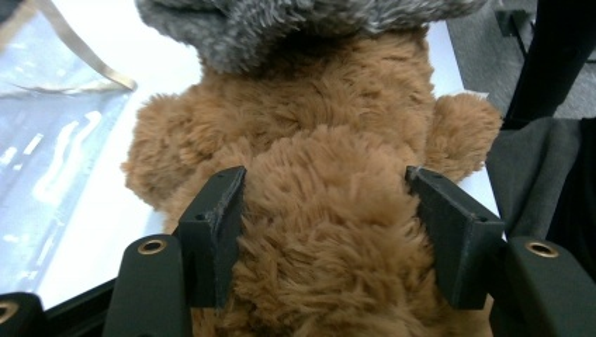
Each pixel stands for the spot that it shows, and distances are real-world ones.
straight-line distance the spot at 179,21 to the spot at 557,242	13.2 in
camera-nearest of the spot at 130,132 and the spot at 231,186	the spot at 231,186
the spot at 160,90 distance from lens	11.5 in
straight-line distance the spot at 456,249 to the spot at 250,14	4.3 in
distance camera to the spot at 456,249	2.8 in
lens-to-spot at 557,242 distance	10.5 in
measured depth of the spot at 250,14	4.7 in
